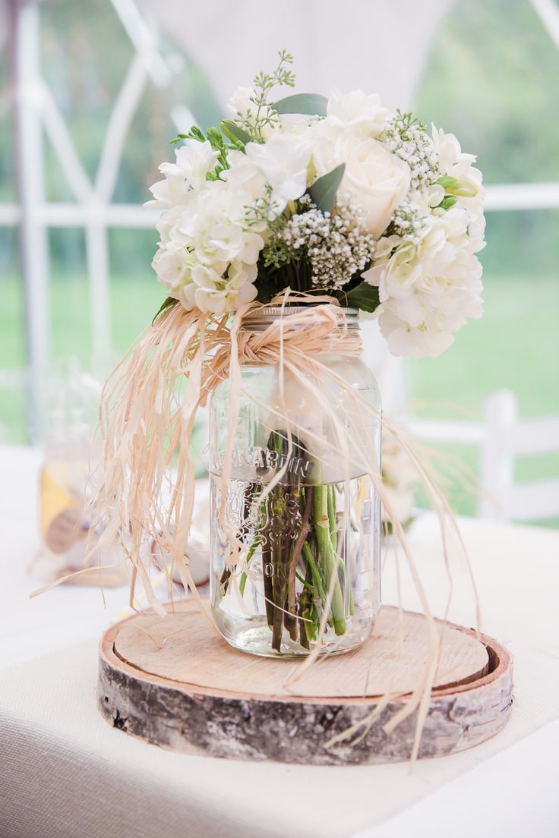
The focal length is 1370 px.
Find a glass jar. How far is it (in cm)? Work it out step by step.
Position in the image: (298, 507)
Edge pixels: (292, 655), (300, 308)
Size in pixels = sqrt((300 - 292)^2 + (655 - 308)^2) = 347 px
True size: about 18.4 cm
Depth = focal length * true size / size in pixels = 1370 * 18.4 / 347 = 72.6 cm
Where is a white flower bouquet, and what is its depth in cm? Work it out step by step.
Position in the image: (294, 362)
Edge pixels: (227, 634), (340, 94)
Size in pixels = sqrt((340 - 227)^2 + (634 - 94)^2) = 552 px
True size: about 29.1 cm
Depth = focal length * true size / size in pixels = 1370 * 29.1 / 552 = 72.2 cm
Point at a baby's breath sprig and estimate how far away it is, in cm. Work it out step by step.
Position in the image: (330, 242)
Edge pixels: (296, 214), (361, 271)
Size in pixels = sqrt((361 - 296)^2 + (271 - 214)^2) = 86 px
True size: about 4.4 cm
Depth = focal length * true size / size in pixels = 1370 * 4.4 / 86 = 70.1 cm
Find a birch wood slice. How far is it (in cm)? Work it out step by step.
Position in the image: (306, 711)
Edge pixels: (98, 685), (510, 698)
Size in pixels = sqrt((510 - 98)^2 + (698 - 685)^2) = 412 px
True size: about 20.8 cm
Depth = focal length * true size / size in pixels = 1370 * 20.8 / 412 = 69.2 cm
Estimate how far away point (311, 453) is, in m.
0.712
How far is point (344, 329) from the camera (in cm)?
72.3
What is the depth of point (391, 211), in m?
0.700
